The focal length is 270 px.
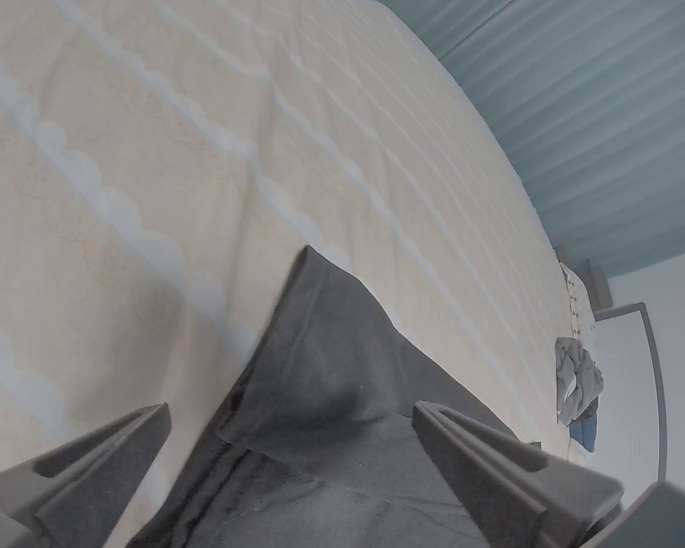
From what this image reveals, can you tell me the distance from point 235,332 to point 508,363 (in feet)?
1.231

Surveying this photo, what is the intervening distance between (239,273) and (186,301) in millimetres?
30

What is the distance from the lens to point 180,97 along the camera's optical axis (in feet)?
0.417

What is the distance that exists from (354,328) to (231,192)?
105 millimetres

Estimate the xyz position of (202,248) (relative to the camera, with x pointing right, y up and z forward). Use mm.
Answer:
(-65, 12, 114)

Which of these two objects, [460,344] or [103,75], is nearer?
[103,75]

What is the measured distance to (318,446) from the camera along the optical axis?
0.405 feet

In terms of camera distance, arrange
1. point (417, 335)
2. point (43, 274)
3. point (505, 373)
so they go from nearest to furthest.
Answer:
point (43, 274) < point (417, 335) < point (505, 373)

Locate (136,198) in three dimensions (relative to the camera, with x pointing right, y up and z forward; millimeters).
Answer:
(-93, 36, 97)

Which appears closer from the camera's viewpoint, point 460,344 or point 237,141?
point 237,141

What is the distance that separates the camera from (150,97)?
0.113 meters

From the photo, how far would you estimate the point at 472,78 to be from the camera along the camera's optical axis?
111.7 centimetres

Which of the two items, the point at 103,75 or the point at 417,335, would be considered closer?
the point at 103,75

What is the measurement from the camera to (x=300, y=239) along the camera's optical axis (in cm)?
15.6

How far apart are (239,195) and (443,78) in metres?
0.911

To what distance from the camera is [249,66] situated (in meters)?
0.175

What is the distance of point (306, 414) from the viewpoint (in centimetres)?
12.4

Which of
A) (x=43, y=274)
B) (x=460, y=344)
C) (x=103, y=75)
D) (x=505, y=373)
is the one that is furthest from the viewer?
(x=505, y=373)

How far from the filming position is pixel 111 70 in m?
0.098

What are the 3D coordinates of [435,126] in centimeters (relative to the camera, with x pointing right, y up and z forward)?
(16.3, 24.3, 41.6)

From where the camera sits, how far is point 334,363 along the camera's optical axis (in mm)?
144

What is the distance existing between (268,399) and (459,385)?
7.17 inches

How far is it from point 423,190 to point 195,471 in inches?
12.06
